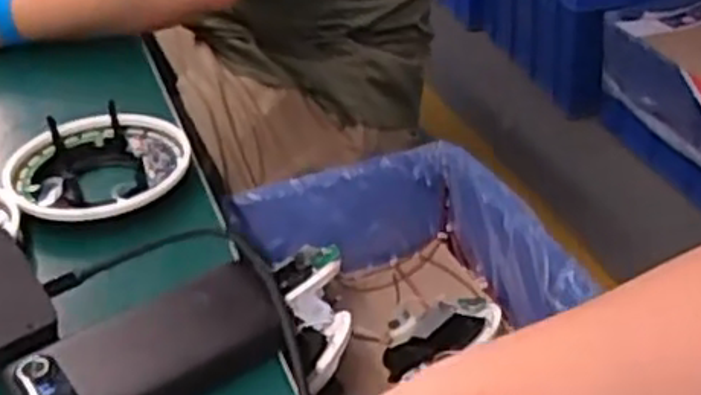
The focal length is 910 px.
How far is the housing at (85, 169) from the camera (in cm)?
70.3
